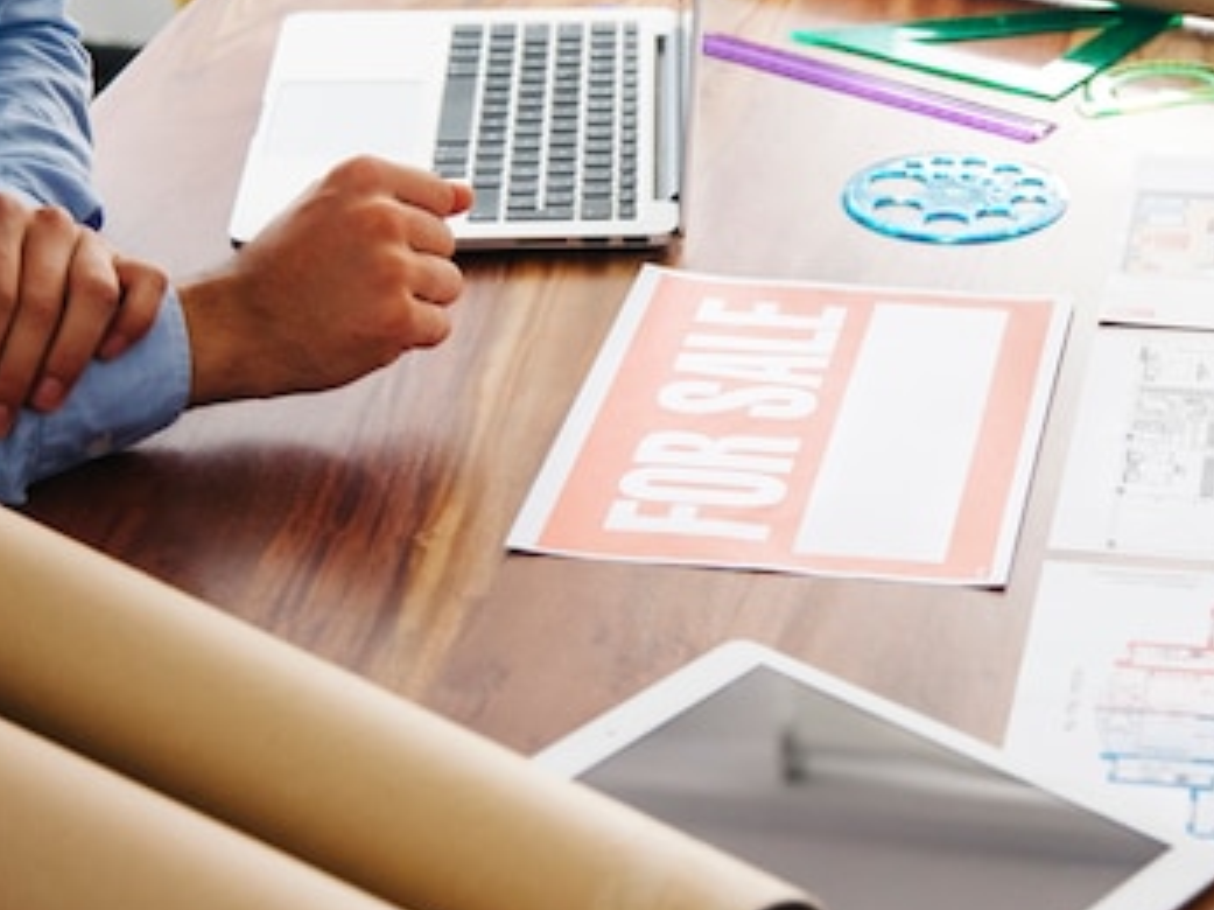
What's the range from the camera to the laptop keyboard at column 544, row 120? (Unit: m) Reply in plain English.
Roughly 2.05 meters from the viewpoint.
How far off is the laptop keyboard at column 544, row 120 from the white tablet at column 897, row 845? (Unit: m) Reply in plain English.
It's about 0.62 meters.
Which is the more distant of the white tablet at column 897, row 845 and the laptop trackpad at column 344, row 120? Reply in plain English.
I think the laptop trackpad.
